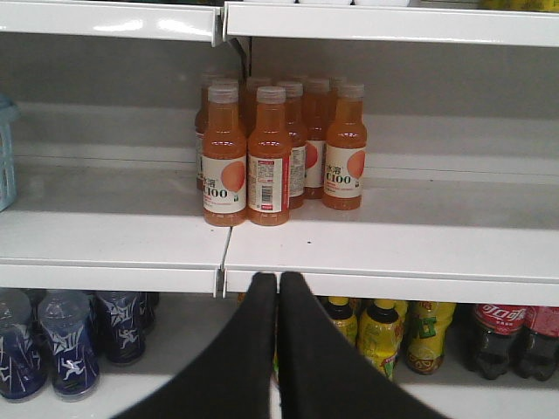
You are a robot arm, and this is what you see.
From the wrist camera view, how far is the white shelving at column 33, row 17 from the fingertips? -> Close to 42.7 cm.
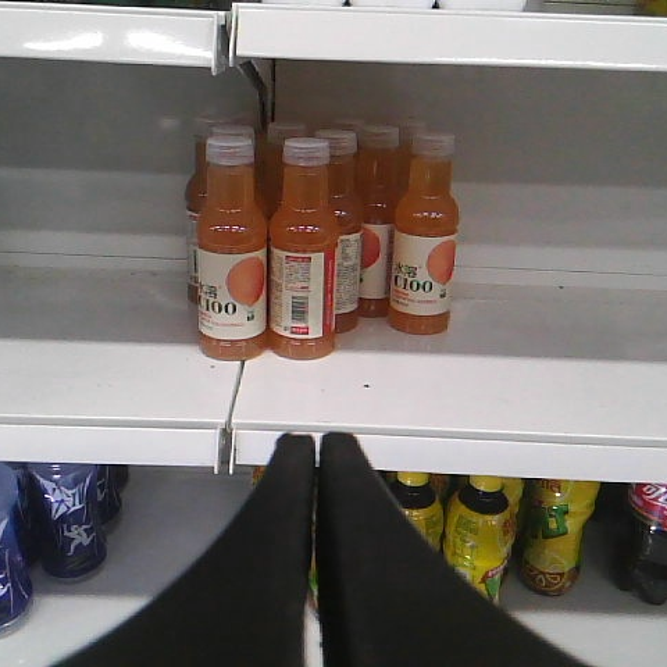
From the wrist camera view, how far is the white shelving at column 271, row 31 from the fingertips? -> Close to 35.8 cm.
